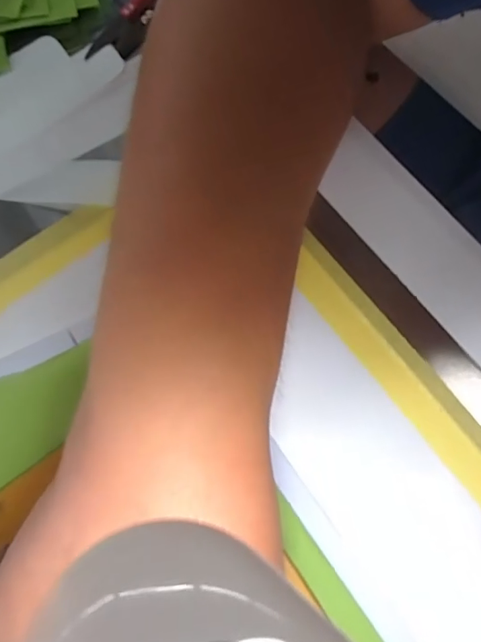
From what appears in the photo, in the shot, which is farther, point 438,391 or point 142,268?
point 438,391

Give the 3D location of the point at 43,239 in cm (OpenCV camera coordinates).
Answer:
(-10.6, -4.6, 22.9)

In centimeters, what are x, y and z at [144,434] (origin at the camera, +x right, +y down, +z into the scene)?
(-2.7, 2.9, 12.6)

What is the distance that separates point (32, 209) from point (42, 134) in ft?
0.149

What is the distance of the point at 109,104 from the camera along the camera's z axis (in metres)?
0.241

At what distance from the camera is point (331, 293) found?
22.3 cm

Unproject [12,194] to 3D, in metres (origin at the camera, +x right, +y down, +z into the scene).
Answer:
(-0.126, -0.072, 0.233)

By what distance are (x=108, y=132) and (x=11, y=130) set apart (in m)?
0.057

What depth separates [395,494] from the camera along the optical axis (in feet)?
0.733

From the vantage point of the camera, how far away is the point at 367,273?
0.749ft

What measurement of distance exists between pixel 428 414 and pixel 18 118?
0.882ft

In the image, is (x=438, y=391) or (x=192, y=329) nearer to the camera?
(x=192, y=329)

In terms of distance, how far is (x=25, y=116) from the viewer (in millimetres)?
240

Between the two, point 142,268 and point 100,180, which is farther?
point 100,180

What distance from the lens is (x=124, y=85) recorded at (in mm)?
241

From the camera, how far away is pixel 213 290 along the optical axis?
141 millimetres

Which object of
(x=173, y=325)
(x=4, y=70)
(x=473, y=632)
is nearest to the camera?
(x=173, y=325)

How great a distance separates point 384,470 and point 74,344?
161 mm

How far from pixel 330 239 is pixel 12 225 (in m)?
0.175

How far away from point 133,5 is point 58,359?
221mm

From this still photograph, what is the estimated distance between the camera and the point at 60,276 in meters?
0.222

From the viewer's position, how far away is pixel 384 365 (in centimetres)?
21.5

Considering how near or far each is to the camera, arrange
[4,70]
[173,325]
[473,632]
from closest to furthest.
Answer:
[173,325] → [473,632] → [4,70]
